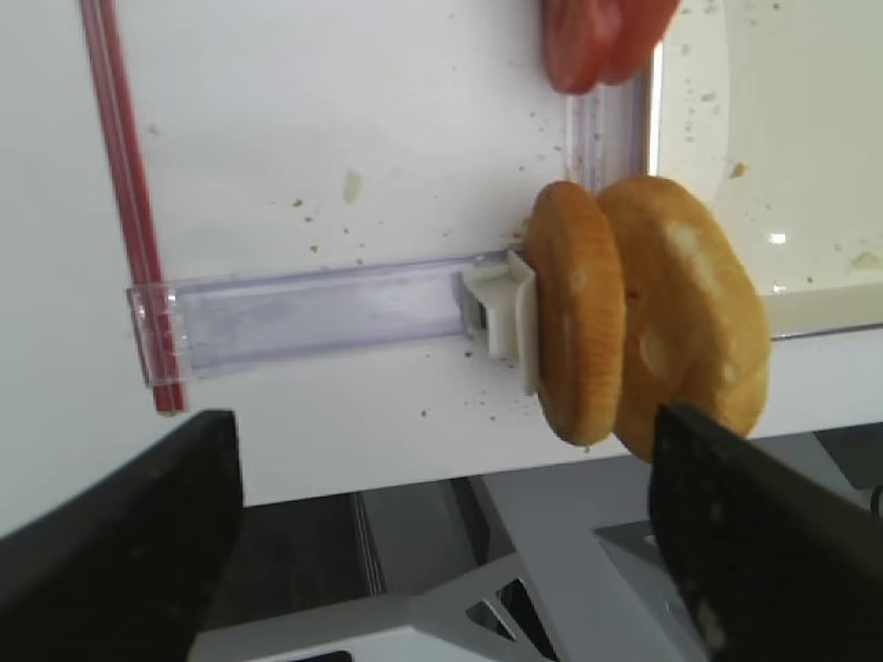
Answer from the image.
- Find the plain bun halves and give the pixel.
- column 643, row 333
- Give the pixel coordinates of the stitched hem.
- can't see any stitched hem
